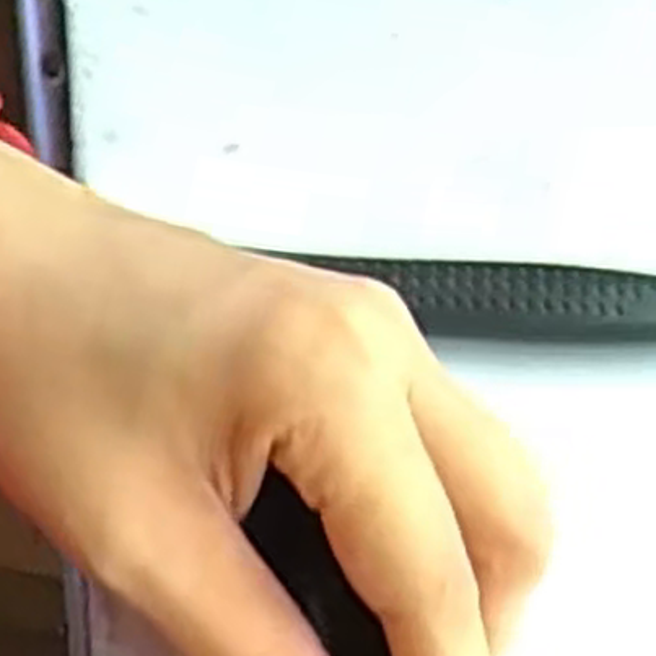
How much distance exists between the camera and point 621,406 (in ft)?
1.010

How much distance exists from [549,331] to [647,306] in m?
0.025

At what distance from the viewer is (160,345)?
0.649ft

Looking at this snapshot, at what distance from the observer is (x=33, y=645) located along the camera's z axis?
3.349ft

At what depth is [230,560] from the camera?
202 millimetres

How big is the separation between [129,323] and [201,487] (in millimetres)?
30

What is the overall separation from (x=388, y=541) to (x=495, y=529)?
0.022m

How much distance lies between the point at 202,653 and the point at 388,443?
48 mm

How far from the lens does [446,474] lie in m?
0.202

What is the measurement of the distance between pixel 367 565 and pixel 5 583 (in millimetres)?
881

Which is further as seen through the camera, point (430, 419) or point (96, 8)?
point (96, 8)

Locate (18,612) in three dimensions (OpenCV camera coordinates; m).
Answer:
(-0.254, 0.235, 1.017)

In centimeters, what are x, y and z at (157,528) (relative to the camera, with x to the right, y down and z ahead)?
(-2.8, 3.3, 19.8)

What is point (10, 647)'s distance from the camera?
102.3 cm

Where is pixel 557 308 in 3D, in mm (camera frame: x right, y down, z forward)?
(57, -5, 295)

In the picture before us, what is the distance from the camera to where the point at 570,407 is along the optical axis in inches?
12.12

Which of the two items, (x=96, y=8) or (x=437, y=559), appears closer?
(x=437, y=559)

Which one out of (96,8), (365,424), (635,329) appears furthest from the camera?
(96,8)

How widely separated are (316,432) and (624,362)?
13.9 cm

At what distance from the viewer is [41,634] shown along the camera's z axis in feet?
3.339

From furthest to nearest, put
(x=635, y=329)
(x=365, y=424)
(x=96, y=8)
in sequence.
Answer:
(x=96, y=8)
(x=635, y=329)
(x=365, y=424)

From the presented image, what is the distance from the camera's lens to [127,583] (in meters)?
0.200
